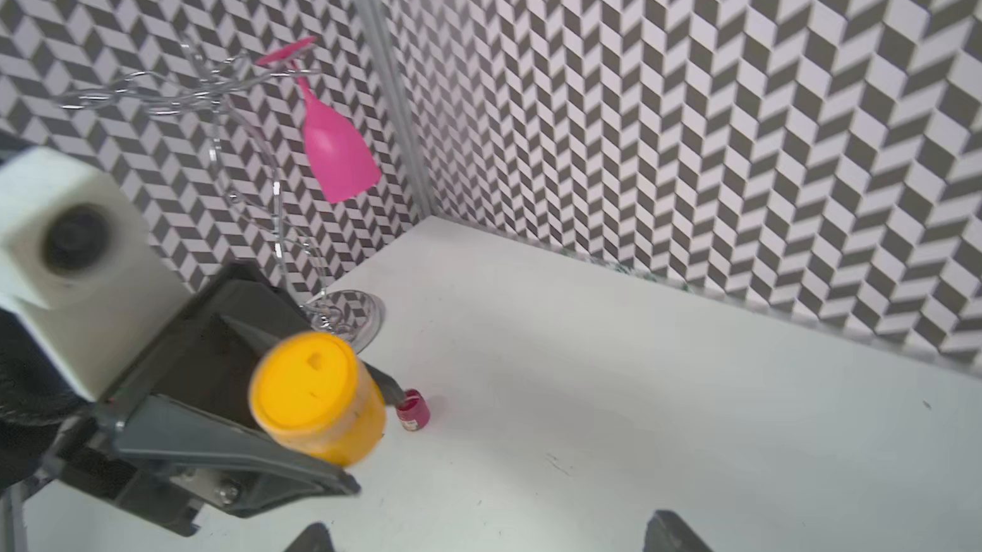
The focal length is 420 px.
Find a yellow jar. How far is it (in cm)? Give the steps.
Location: (316, 396)
Edge pixels: (270, 351), (370, 450)
Apparent size = sqrt((370 - 270)^2 + (450 - 351)^2) = 141 px
True size ≈ 4.5 cm
Depth = focal length * true size / apparent size = 420 * 4.5 / 141 = 13.4 cm
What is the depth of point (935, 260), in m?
0.362
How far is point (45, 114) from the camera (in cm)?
48.9
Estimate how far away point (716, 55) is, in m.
0.401
